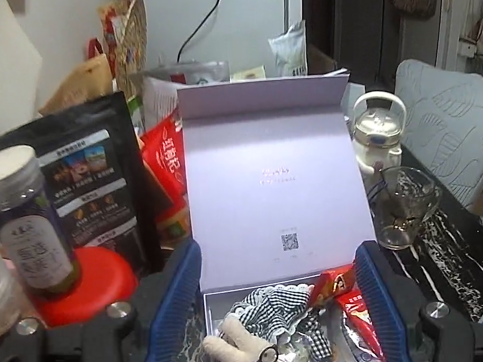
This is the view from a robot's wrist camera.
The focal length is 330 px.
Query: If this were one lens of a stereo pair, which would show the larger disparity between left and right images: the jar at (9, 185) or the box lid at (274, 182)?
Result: The jar
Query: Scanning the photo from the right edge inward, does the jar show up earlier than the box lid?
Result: No
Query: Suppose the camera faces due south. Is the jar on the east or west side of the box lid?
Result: East
